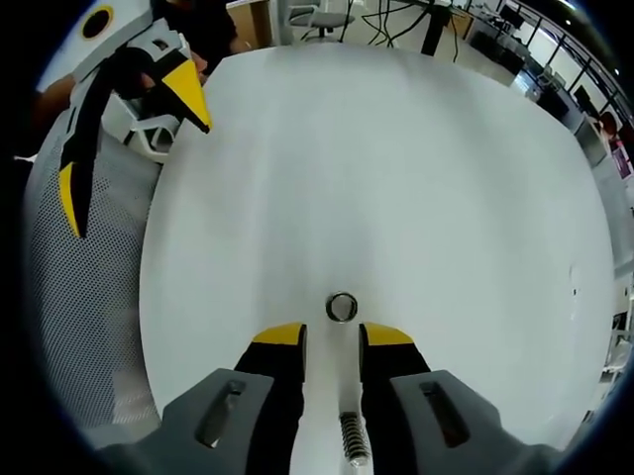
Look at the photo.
Question: Tell me which of the point at column 395, row 175 and the point at column 210, row 336 is more distant from the lens.
Answer: Looks like the point at column 395, row 175.

Question: Tell me which of the point at column 438, row 157 and the point at column 296, row 269 is more distant from the lens.
Answer: Looks like the point at column 438, row 157.

Question: I'm wondering how far the point at column 438, row 157 is from the point at column 281, row 229.
Answer: About 17.2 cm, straight-line.

Question: So how far away from us is the point at column 416, row 321 in this picture?
Answer: Close to 14.0 cm.

Question: Would you say the point at column 281, row 229 sits under 11 cm away from the camera?
Answer: No

Question: the camera and the point at column 344, row 206 less than 8 cm apart?
Answer: No

